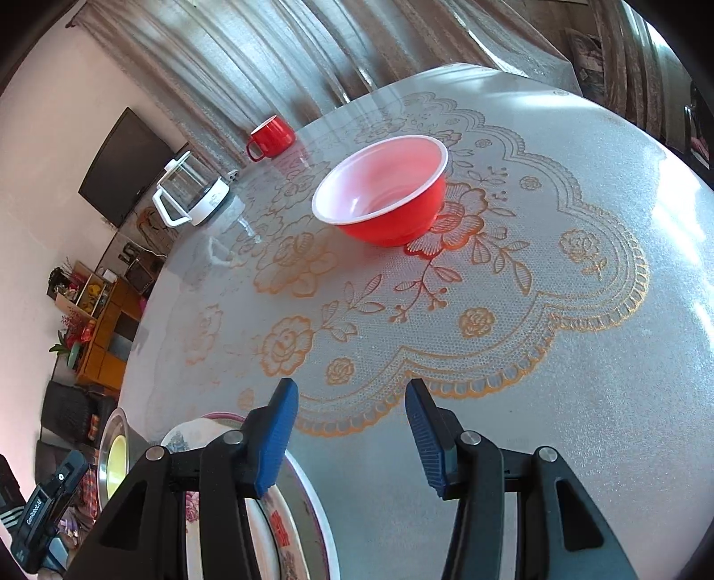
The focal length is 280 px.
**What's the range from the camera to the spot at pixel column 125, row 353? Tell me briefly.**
That's 231.7 cm.

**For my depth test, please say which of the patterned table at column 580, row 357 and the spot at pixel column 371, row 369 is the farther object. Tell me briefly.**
The spot at pixel column 371, row 369, by depth.

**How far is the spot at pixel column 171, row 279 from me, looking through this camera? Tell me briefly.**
That's 51.7 cm.

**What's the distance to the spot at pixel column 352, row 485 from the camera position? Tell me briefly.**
13.8 cm, roughly.

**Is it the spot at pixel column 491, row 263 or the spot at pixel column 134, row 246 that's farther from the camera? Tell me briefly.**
I'd go with the spot at pixel column 134, row 246.

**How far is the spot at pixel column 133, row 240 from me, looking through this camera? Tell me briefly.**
Depth: 189.2 cm.

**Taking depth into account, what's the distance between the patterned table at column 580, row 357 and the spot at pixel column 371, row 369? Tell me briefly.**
Looks like 13.0 cm.

